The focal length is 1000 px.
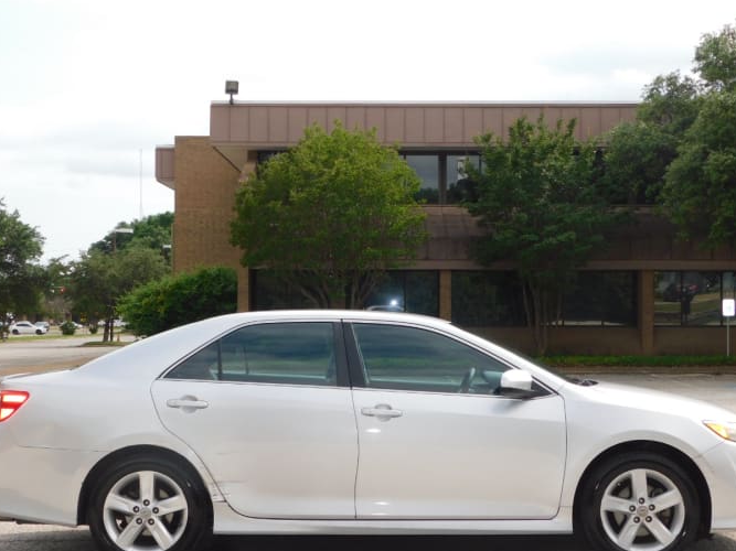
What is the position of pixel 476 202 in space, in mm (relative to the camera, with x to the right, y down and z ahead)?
(3544, -2405, 32746)

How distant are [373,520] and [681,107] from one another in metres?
28.4

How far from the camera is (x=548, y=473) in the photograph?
237 inches

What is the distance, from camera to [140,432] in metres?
6.02

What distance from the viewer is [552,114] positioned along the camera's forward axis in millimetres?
34631

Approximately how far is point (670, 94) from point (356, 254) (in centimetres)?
1185

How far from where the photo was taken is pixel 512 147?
31.3 metres

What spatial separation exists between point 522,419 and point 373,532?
1.13 m

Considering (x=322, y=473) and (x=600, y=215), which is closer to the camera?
(x=322, y=473)

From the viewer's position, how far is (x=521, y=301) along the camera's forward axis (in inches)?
1385

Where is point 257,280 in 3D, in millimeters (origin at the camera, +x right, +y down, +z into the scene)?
(-3950, 178, 35835)

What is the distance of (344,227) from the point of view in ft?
93.2

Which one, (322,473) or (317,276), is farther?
(317,276)

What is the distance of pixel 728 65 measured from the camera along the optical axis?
98.2ft

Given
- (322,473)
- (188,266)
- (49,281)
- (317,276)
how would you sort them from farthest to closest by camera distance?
(49,281)
(188,266)
(317,276)
(322,473)

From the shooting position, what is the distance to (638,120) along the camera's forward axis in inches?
1289

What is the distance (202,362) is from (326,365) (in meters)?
0.78

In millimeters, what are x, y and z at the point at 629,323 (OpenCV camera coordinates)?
(9305, 1707, 35426)

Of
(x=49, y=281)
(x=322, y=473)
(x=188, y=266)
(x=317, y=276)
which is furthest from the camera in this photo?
(x=49, y=281)

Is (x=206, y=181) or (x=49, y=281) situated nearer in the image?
(x=206, y=181)

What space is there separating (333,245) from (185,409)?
2277 cm

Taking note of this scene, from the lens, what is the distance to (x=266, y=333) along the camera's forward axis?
20.9 feet

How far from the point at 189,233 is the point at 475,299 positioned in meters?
16.5
